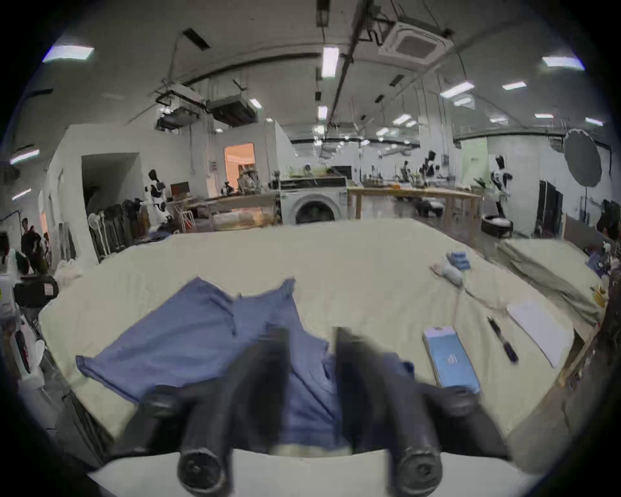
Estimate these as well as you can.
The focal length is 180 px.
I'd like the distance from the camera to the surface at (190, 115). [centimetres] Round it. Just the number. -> 386
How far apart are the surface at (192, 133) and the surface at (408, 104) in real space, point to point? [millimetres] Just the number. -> 8167
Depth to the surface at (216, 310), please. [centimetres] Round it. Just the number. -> 39
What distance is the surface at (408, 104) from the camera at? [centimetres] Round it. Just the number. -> 511
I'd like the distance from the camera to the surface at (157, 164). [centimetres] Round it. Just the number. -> 371
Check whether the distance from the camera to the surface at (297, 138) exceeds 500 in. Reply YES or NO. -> NO
